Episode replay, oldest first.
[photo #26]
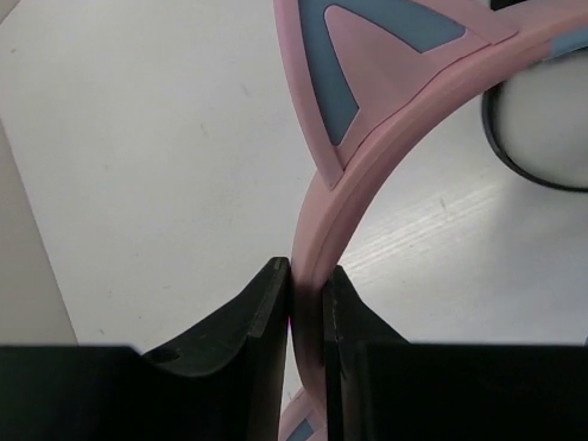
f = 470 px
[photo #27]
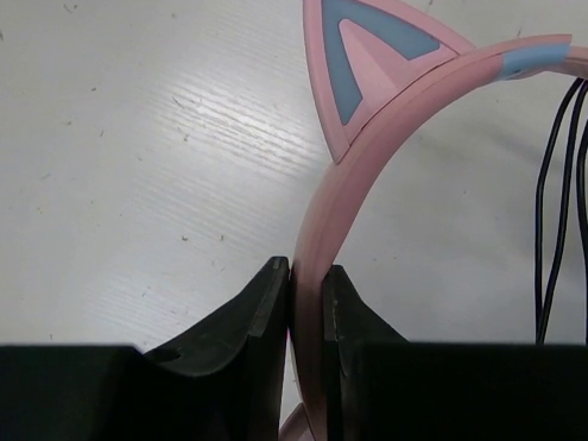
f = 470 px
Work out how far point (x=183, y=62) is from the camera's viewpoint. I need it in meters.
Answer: about 0.316 metres
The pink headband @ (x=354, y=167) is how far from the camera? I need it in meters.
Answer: about 0.126 metres
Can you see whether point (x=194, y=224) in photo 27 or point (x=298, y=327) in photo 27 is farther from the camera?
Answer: point (x=194, y=224) in photo 27
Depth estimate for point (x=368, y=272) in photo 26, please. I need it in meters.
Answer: about 0.415 metres
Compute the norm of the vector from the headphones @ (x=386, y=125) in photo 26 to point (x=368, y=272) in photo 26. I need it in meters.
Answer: about 0.320 metres
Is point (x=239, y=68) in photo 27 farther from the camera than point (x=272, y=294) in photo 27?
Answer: yes
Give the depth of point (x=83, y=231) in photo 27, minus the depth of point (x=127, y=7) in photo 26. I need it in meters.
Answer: -0.222 metres
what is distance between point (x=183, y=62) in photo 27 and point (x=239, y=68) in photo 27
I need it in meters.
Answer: about 0.037 metres
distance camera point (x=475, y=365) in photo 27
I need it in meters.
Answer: about 0.033 metres
